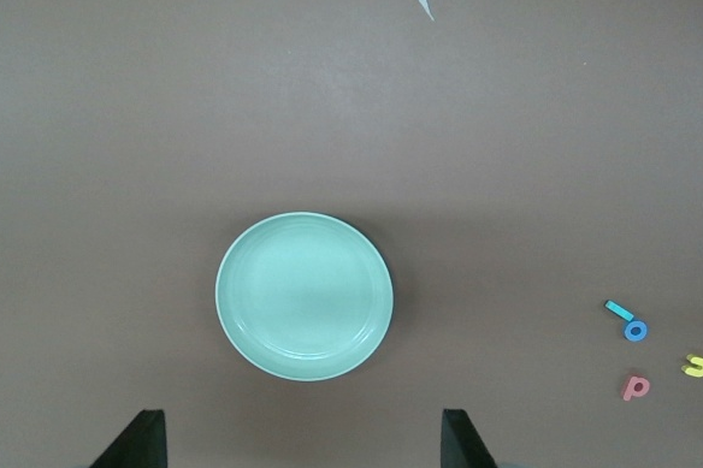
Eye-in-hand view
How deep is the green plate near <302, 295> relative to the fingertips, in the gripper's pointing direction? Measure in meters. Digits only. 0.373
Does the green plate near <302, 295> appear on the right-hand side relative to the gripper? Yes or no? no
